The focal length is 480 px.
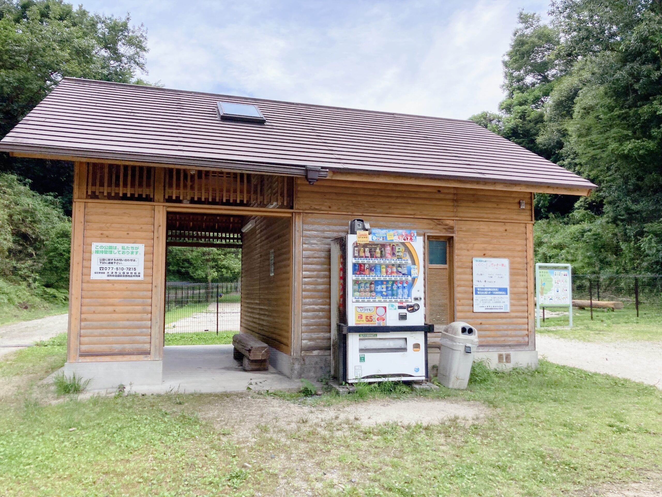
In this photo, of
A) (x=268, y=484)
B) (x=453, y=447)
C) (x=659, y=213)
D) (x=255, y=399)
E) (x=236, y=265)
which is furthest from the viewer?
(x=236, y=265)

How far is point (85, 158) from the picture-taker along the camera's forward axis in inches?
251

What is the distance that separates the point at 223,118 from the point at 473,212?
4873mm

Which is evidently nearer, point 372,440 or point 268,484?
point 268,484

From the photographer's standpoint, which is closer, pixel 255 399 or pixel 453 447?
pixel 453 447

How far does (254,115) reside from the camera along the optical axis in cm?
910

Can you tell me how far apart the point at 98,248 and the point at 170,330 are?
1028 cm

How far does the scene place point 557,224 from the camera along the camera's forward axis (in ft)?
98.6

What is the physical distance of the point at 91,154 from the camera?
634cm

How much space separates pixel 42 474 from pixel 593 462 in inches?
185

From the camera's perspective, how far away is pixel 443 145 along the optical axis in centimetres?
972

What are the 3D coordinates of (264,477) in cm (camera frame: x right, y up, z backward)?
(-54, -187, -394)

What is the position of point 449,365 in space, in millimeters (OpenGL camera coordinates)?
(1803, -1784, -7367)

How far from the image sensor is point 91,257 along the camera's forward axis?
22.7 ft

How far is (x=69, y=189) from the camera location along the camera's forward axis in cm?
2939

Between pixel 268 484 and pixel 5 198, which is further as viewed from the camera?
pixel 5 198

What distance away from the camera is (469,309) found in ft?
28.1

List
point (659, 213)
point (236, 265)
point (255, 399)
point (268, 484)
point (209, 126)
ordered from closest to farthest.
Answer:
point (268, 484)
point (255, 399)
point (209, 126)
point (659, 213)
point (236, 265)

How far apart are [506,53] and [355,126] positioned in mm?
40482

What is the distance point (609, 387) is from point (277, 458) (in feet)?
18.8

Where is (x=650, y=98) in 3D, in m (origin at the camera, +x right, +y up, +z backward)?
(13.22, 6.19, -20.00)

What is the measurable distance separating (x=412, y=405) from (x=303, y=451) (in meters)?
2.23

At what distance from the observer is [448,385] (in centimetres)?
736
